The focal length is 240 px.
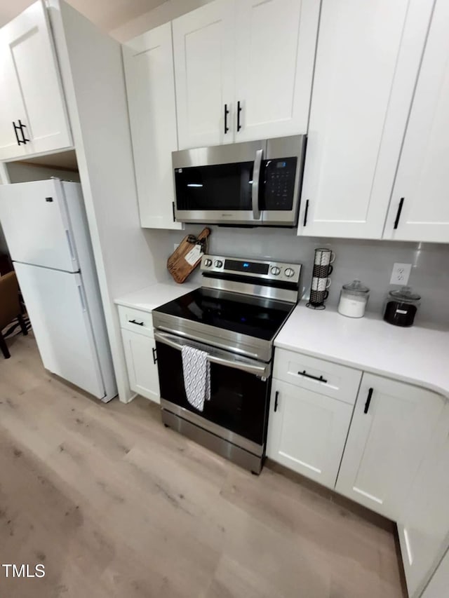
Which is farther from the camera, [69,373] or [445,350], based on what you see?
[69,373]

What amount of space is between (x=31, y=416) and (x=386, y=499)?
7.67 ft

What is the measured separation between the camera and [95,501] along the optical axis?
4.30 ft

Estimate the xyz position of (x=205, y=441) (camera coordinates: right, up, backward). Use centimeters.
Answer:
(-12, -92, -156)

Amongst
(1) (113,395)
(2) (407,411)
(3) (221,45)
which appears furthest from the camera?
(1) (113,395)

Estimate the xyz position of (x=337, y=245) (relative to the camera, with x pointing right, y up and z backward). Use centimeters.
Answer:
(68, 33, -146)

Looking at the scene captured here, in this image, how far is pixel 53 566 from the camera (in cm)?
108

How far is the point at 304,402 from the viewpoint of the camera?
3.86 feet

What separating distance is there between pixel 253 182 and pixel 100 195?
0.93 metres

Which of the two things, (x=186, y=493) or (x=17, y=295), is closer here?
(x=186, y=493)

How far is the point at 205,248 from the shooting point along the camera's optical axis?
1889 mm

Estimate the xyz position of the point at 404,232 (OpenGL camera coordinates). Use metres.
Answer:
(0.79, 0.29, -1.05)

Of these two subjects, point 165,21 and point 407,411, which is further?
point 165,21

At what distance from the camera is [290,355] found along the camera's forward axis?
113cm

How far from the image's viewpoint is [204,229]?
72.8 inches

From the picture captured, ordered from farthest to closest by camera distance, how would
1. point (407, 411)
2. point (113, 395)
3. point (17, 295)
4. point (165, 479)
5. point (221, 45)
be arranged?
1. point (17, 295)
2. point (113, 395)
3. point (165, 479)
4. point (221, 45)
5. point (407, 411)

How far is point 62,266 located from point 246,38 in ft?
5.28

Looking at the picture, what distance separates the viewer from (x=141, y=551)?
3.67 feet

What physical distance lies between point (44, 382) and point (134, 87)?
7.98 feet

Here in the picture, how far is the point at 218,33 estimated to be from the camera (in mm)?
1179

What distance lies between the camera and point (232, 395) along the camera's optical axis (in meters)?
1.31

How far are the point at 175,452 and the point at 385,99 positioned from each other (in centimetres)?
214

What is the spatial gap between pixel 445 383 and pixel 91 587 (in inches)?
64.4
